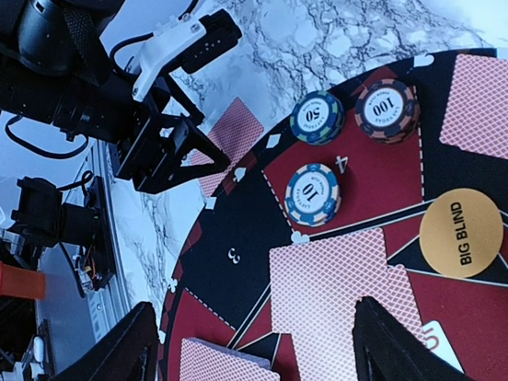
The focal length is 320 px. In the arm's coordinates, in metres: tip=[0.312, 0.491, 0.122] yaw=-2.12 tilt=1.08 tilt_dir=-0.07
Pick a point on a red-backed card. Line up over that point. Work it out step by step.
Red-backed card: at (501, 107)
Where the gripper would land: (372, 303)
Error right in the picture ≈ 0.103 m
Error up in the picture ≈ 0.095 m
Picture right, in the arm's axes = (cos(yaw), sin(yaw)) = (cos(-2.12), sin(-2.12)) = (-0.522, -0.853)
Picture up, in the arm's axes = (-sin(yaw), cos(yaw)) = (0.853, -0.522)
Move = error right * picture right + error up * picture up = 0.103 * (-0.522, -0.853) + 0.095 * (0.853, -0.522) = (0.027, -0.137) m
Target = tip + move = (0.312, 0.491) + (0.027, -0.137) = (0.339, 0.354) m
Length of the move = sqrt(0.027^2 + (-0.137)^2) = 0.140 m
Lined up before moving (within 0.02 m)? 0.140 >= 0.02, so no
